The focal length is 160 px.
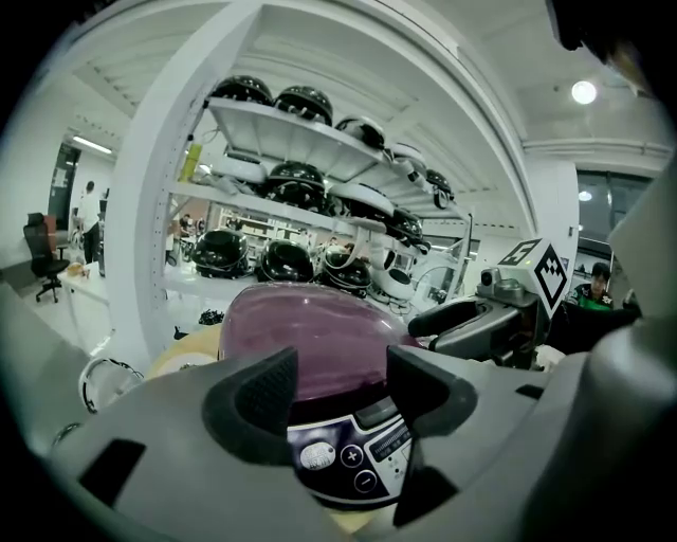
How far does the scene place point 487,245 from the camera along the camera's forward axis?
3.20 metres

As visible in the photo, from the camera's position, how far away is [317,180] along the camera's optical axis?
70.7 cm

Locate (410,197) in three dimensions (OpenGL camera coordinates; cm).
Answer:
(57.8, 58.0, -118.5)

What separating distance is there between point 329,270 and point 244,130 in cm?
97.8

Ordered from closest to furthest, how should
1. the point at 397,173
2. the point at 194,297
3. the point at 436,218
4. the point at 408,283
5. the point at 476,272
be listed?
the point at 194,297 → the point at 397,173 → the point at 408,283 → the point at 436,218 → the point at 476,272

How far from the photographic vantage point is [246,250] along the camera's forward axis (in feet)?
3.14

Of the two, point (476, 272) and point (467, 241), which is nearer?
point (467, 241)

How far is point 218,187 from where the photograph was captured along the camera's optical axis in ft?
1.68

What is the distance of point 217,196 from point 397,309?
1.16 metres

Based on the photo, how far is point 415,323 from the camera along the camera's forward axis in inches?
7.58

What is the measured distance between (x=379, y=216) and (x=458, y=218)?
91.1cm

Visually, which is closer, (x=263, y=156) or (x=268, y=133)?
(x=268, y=133)

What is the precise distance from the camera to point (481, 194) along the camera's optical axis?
2.06 m

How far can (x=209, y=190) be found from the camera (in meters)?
0.51

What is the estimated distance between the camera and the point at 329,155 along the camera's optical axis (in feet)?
2.80

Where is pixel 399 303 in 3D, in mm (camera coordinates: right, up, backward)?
(400, -238, -1034)

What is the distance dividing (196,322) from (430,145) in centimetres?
269.9
